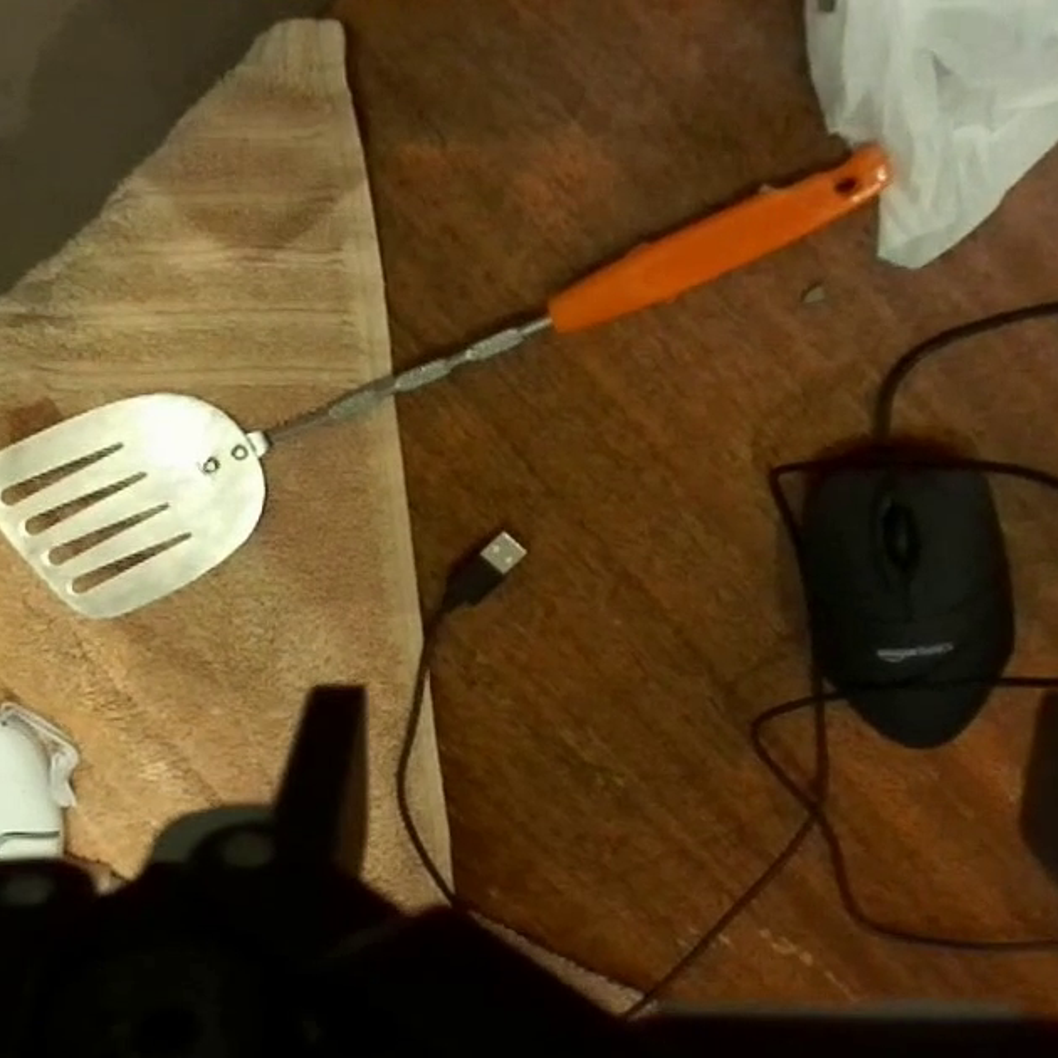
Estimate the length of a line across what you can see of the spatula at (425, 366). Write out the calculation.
Physical size ≈ 32.2 cm
Edges: (18, 552), (883, 158)
Apparent size = √((883 - 18)² + (552 - 158)²) = 951 px
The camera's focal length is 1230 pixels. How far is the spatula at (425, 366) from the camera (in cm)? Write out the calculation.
Distance = focal length × physical size / apparent size = 1230 × 32.2 / 951 = 41.6 cm
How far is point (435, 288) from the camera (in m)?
0.398
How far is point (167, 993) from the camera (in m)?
0.113
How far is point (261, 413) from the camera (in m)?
0.424
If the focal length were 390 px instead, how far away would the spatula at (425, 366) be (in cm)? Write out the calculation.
Distance = focal length × physical size / apparent size = 390 × 32.2 / 951 = 13.2 cm
